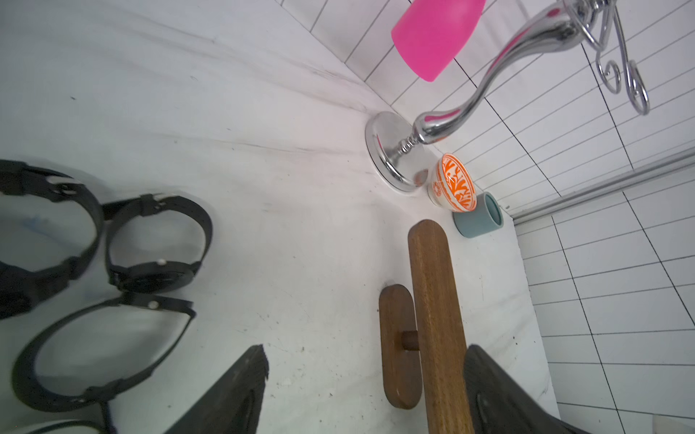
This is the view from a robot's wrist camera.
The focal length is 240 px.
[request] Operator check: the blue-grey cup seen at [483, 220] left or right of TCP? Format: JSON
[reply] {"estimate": "right"}
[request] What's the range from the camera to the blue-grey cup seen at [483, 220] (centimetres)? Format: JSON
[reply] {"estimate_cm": 47.2}
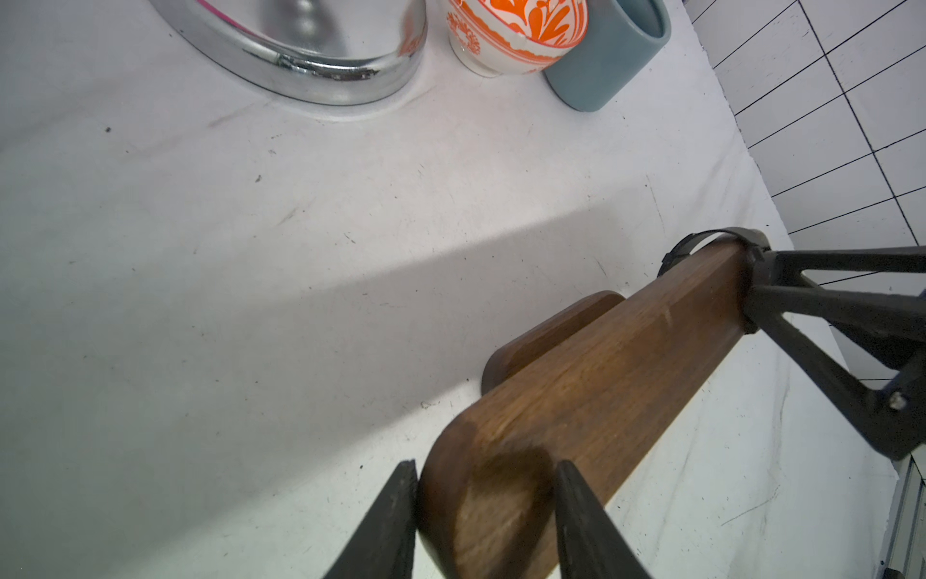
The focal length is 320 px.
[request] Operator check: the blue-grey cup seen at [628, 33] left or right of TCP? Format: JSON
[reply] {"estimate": "right"}
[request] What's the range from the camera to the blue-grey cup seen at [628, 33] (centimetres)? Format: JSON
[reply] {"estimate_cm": 22.7}
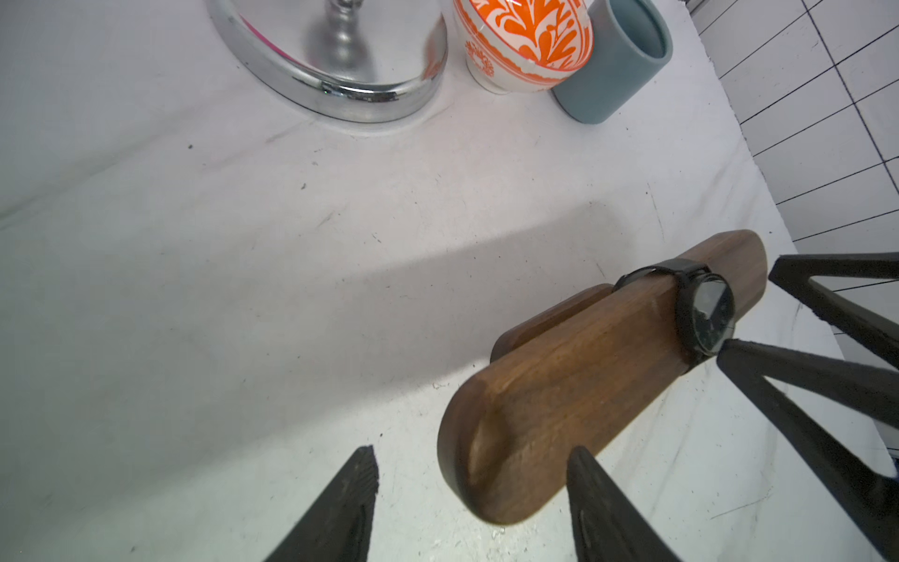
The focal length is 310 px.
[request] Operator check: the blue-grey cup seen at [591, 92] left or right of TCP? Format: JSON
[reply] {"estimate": "right"}
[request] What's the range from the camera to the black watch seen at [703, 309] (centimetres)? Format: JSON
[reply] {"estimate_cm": 15.9}
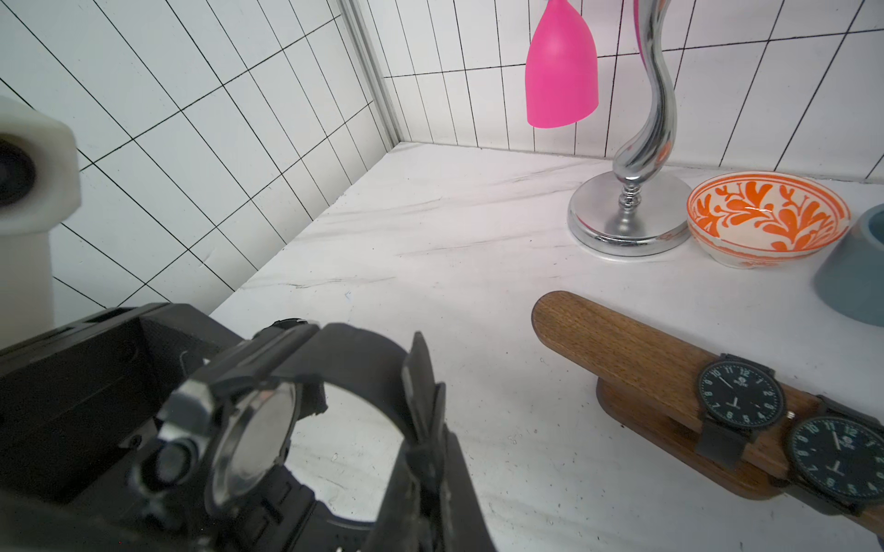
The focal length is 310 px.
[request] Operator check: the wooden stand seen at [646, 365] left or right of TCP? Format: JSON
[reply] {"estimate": "right"}
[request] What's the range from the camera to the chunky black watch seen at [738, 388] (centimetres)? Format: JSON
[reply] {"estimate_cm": 21.9}
